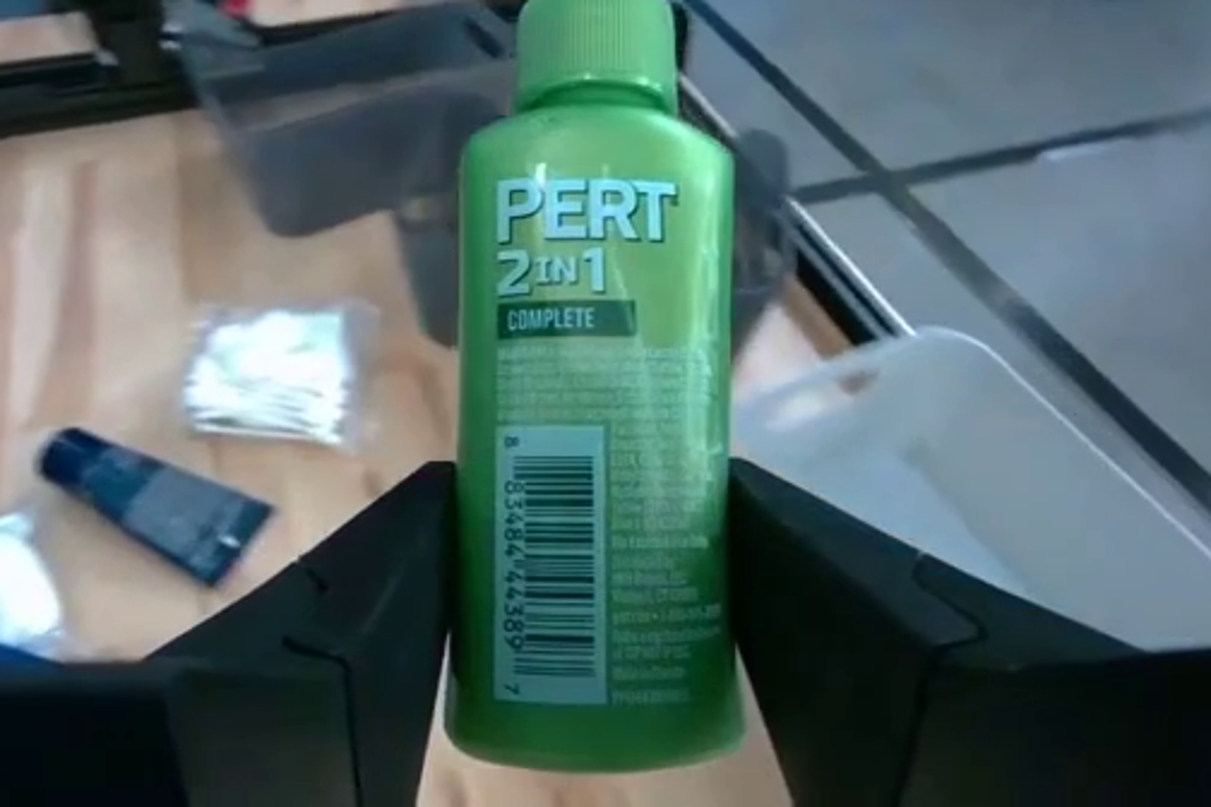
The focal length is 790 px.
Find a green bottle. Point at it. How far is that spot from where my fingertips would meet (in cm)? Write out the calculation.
Where the fingertips would meet: pixel (600, 504), depth ~ 10.9 cm
Green bottle: pixel (594, 664), depth ~ 8.7 cm
Forward = object depth - fingertip depth = 8.7 - 10.9 = -2.2 cm
Right of the fingertips ~ -0.3 cm
Down from the fingertips ~ 1.4 cm
Distance = sqrt(forward**2 + right**2 + down**2) = sqrt((-2.2)**2 + (-0.3)**2 + 1.4**2) = 2.6 cm
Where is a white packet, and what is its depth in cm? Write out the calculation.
Pixel: (275, 373)
Opposite edges: (194, 356), (361, 378)
Span in pixels = sqrt((361 - 194)**2 + (378 - 356)**2) = 168 px
Actual span ~ 8.5 cm
Depth = focal length * actual span / span in pixels = 790 * 8.5 / 168 = 40.0 cm
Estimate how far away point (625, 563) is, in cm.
8.8
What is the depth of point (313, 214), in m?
0.49
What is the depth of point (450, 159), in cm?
46.5
